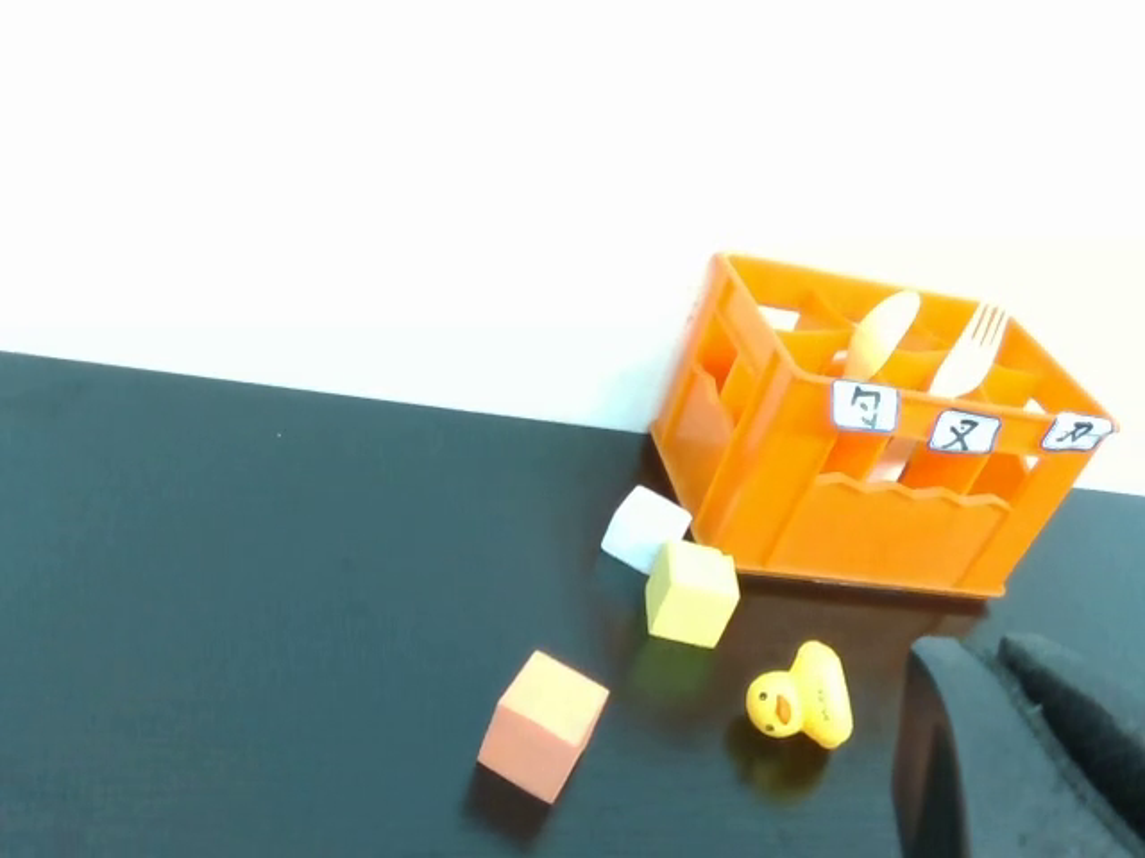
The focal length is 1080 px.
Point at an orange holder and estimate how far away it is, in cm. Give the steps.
Position in the image: (770, 463)
Edges: (666, 399), (1074, 479)
Apparent size = sqrt((1074 - 666)**2 + (479 - 399)**2) = 416 px
Actual size ~ 23.9 cm
Depth = focal length * actual size / apparent size = 1080 * 23.9 / 416 = 62.0 cm
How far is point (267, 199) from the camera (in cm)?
58.4
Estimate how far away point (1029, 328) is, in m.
0.723
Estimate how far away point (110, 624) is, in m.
0.465
